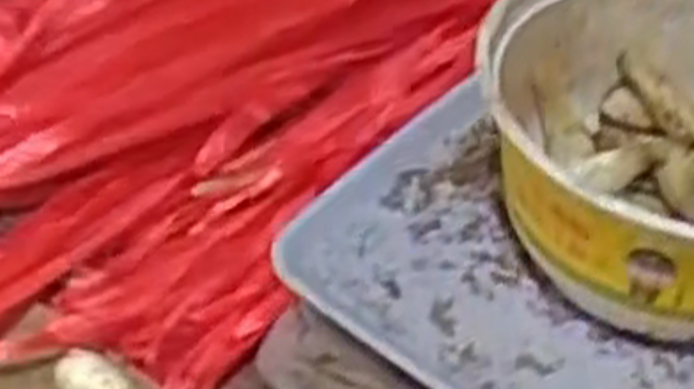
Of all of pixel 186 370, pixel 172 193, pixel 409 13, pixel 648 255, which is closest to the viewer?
pixel 648 255

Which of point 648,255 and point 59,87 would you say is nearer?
point 648,255

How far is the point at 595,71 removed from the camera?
568 millimetres

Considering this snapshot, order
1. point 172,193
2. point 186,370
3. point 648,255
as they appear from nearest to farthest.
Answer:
point 648,255
point 186,370
point 172,193

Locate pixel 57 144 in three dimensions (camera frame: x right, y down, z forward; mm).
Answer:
(-140, -25, 674)

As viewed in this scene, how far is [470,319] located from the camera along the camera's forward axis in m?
0.53

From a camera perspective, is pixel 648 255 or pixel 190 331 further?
pixel 190 331

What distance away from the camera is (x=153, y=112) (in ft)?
2.22

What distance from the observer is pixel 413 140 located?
1.924 ft

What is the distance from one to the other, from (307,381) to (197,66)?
177 millimetres

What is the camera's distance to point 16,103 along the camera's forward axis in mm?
676

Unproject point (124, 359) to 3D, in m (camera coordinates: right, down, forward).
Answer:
(-0.097, 0.073, 0.608)

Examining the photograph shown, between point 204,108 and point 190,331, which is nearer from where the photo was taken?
point 190,331

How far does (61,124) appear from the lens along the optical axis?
2.223 ft

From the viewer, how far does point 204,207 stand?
67.3cm

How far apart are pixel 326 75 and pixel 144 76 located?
0.10m

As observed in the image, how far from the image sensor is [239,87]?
68.9cm

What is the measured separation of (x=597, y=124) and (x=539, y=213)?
0.09 meters

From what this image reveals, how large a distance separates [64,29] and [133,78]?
0.04 metres

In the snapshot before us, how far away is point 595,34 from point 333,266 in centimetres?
14.6

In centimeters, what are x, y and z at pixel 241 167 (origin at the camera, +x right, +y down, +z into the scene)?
(-5.2, -1.4, 67.8)

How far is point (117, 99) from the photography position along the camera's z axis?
26.62 inches

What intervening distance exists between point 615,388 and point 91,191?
0.29 metres
